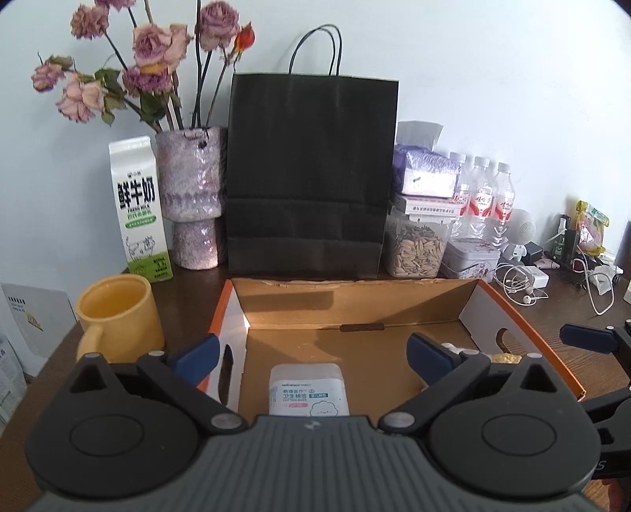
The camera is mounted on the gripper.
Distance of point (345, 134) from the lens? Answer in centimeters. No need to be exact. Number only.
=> 40
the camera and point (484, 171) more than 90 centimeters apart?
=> no
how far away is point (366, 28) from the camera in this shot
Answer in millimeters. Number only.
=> 407
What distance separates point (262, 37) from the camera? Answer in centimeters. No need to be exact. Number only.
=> 41
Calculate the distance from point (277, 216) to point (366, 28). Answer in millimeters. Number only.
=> 393
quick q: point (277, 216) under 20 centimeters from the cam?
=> no
